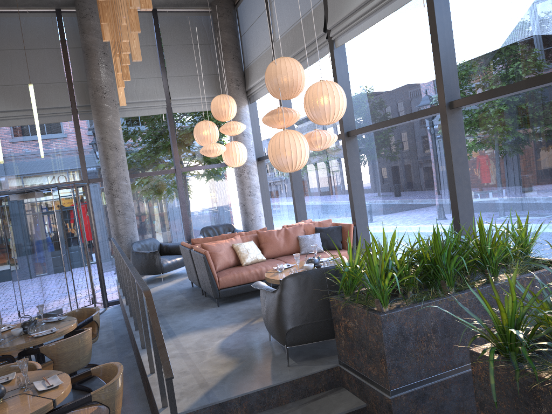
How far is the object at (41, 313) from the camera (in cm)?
557.2
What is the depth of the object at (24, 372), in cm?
353.9
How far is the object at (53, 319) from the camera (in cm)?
569.9
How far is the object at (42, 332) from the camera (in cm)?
510.2
